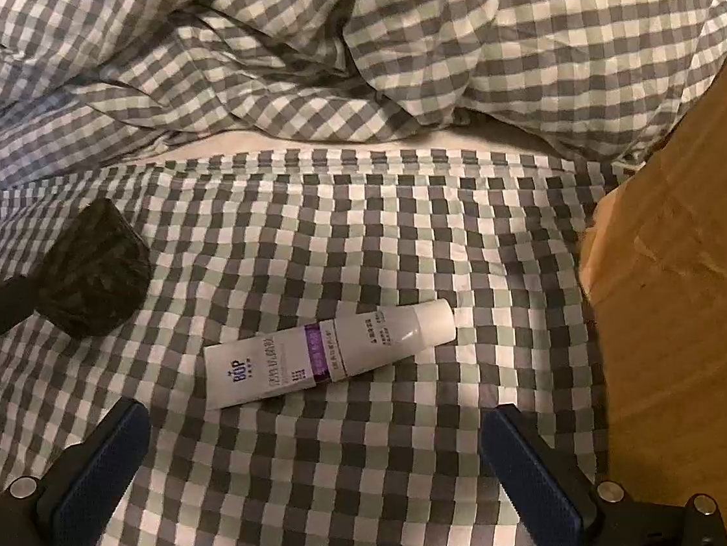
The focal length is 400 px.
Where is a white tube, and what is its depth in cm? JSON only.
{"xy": [303, 357], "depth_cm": 17.3}
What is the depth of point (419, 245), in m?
0.207
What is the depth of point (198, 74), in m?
0.256
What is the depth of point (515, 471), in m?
0.085
